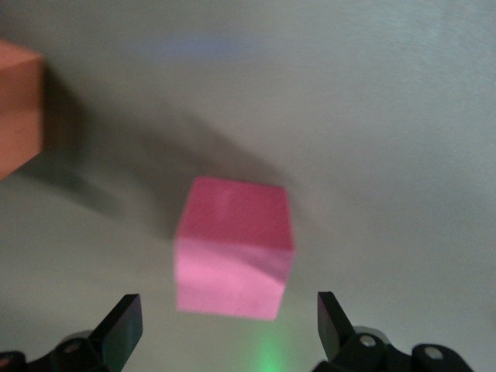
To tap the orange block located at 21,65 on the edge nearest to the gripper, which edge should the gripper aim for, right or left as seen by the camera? right
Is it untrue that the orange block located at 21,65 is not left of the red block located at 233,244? yes
